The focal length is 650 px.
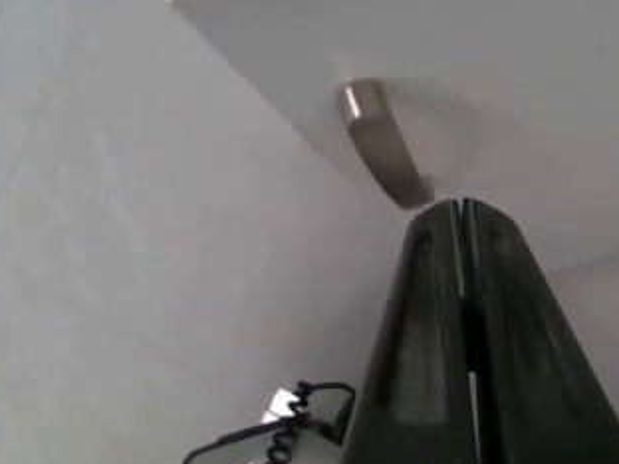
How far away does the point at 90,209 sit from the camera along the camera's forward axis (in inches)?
47.27

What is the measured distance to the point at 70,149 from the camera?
123.5 cm

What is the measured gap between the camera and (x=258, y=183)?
1.102 m

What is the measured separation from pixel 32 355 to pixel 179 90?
52.3 centimetres

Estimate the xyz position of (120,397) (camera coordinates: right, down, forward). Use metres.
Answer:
(-0.308, 0.275, 1.126)

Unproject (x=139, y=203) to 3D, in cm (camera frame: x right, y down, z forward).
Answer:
(-28.3, -4.8, 117.0)

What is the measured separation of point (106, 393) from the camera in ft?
3.726

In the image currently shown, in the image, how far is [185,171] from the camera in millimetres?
1152

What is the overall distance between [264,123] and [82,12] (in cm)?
43.6

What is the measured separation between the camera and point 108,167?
47.37 inches

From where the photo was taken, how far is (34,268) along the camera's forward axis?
1.220m

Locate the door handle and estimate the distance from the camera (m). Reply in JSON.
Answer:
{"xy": [377, 137], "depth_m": 0.290}

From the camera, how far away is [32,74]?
1.298 meters

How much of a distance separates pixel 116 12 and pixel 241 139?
358 millimetres

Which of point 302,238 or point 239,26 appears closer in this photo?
point 239,26

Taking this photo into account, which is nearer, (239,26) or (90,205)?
(239,26)

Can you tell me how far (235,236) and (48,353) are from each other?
0.388m
